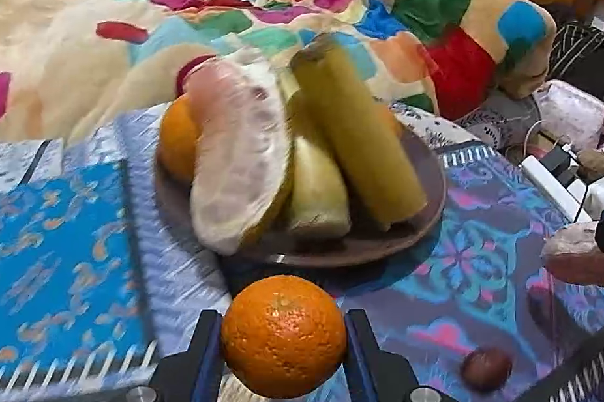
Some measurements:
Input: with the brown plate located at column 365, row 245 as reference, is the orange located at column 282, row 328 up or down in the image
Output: Down
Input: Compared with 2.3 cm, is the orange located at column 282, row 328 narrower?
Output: No
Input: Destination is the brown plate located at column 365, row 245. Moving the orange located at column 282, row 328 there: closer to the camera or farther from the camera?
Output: Farther
